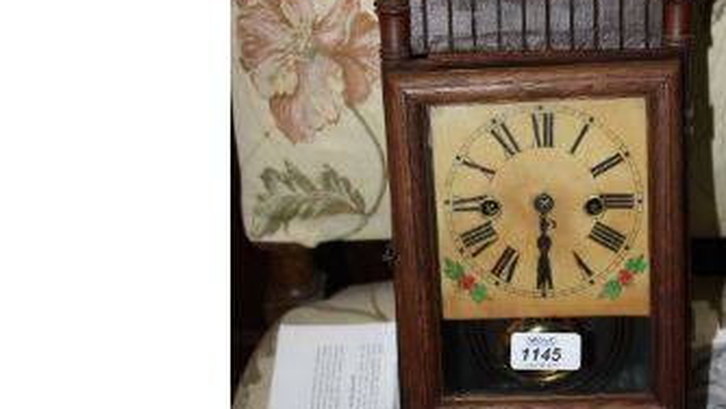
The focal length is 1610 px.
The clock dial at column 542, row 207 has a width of thirteen centimetres.
